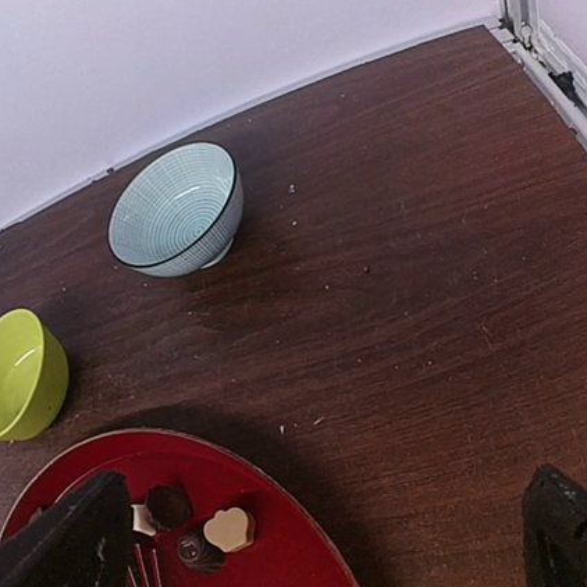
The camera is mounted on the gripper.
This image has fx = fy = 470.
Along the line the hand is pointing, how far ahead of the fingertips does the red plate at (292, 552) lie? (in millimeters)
Around 71 mm forward.
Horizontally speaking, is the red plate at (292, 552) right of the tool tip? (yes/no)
No
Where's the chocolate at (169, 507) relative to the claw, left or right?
Left, as far as I can tell.
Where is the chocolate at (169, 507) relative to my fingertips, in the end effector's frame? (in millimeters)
Shift 91 mm left, 152 mm down and 100 mm forward.
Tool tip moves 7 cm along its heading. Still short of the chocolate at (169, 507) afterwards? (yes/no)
Yes
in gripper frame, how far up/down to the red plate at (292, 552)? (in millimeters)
It's 149 mm down in the gripper's frame.
